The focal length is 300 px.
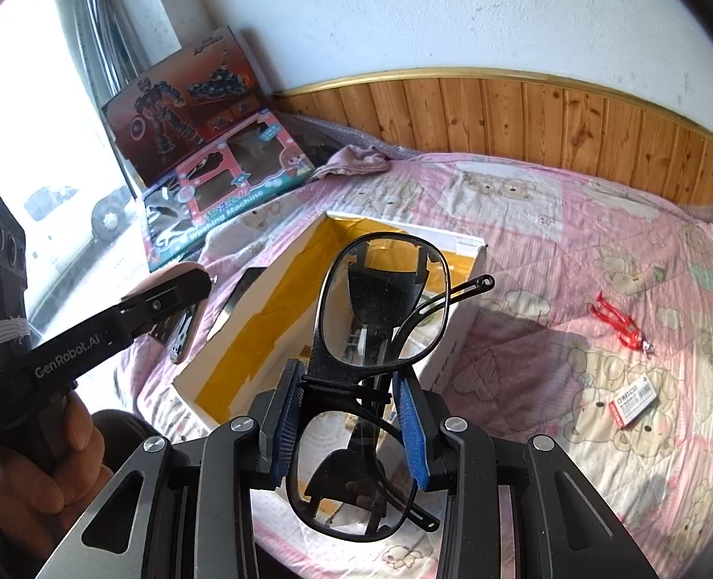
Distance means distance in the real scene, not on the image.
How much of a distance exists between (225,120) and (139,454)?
2.961ft

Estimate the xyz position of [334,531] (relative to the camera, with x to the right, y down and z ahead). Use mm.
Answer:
(-8, 102, 96)

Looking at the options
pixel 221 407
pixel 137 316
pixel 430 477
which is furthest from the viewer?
pixel 221 407

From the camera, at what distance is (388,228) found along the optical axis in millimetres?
365

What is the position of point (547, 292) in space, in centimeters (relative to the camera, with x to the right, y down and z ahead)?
(27.4, 0.4, 36.7)

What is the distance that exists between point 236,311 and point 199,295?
0.189 metres

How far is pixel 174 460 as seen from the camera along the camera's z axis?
0.204 ft

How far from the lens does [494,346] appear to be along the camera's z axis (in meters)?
0.342

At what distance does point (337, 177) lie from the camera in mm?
697

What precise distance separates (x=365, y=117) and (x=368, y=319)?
74.1 centimetres

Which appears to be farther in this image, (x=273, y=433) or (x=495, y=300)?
(x=495, y=300)

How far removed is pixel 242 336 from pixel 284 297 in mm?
79

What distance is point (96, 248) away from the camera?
3272 mm

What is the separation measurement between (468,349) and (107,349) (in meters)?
0.359

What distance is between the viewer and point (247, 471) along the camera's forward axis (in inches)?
2.54

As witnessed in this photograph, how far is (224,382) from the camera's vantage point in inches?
13.19

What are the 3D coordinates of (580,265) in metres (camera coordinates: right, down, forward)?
(0.356, -0.038, 0.378)

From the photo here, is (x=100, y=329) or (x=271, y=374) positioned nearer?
(x=100, y=329)

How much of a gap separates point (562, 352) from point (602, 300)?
4.48 inches

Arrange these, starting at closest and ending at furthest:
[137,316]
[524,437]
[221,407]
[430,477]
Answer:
[430,477], [137,316], [524,437], [221,407]

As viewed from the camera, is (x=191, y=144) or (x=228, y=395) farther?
(x=191, y=144)

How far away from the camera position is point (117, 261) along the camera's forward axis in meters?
3.189

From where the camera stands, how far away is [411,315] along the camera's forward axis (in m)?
0.122
